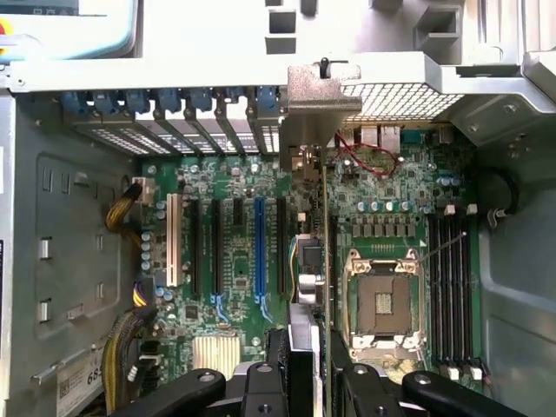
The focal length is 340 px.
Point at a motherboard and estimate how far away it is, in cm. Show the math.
Pixel: (232, 238)
Opposite edges: (142, 268), (477, 258)
Apparent span = √((477 - 142)² + (268 - 258)²) = 335 px
Real span ≈ 31.7 cm
Depth = focal length · real span / apparent span = 340 · 31.7 / 335 = 32.2 cm
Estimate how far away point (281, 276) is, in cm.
32.0
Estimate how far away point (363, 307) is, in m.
0.32
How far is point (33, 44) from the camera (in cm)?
21.7
